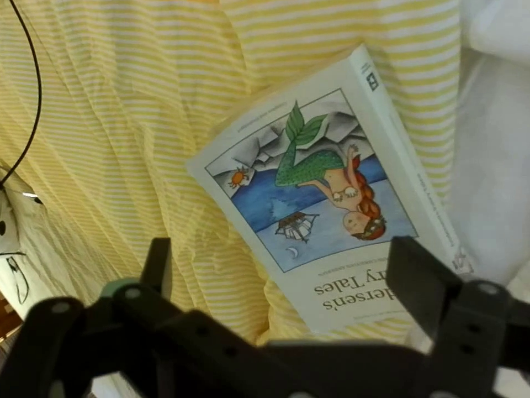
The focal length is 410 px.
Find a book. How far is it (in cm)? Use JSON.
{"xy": [308, 170], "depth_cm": 26.8}
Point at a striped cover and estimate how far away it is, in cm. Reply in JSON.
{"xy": [151, 64], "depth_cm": 38.3}
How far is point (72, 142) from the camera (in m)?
0.606
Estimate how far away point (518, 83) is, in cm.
20.5
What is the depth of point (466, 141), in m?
0.235
